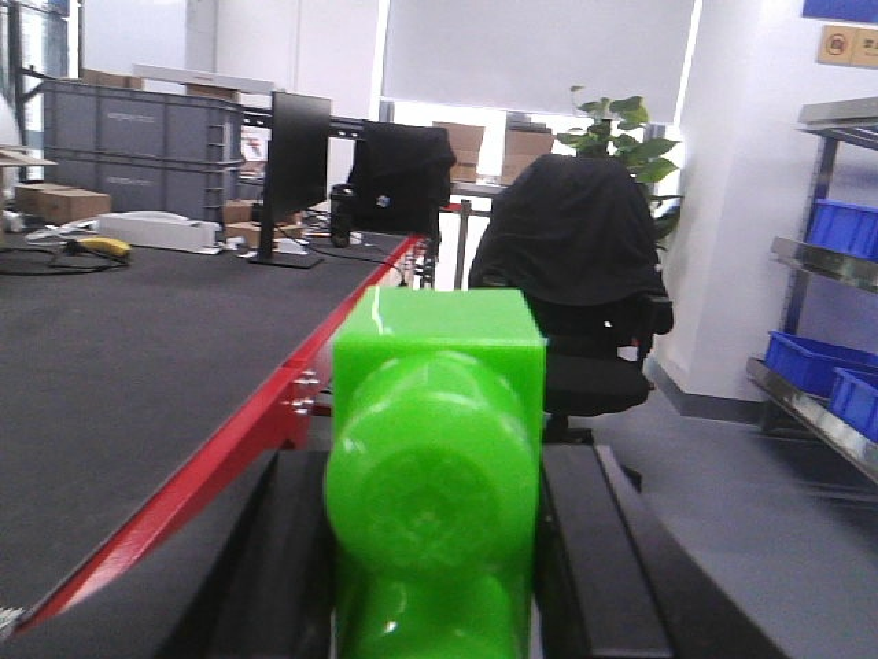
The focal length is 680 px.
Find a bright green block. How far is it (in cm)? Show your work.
Pixel: (436, 385)
Opposite edges: (327, 469), (538, 479)
Size in pixels = √((538 - 327)² + (479 - 469)²) = 211 px
Actual size ≈ 2.8 cm
Depth = focal length × actual size / size in pixels = 680 × 2.8 / 211 = 9.0 cm
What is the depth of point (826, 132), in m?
2.76
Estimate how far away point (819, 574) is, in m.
2.10
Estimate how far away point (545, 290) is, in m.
2.52
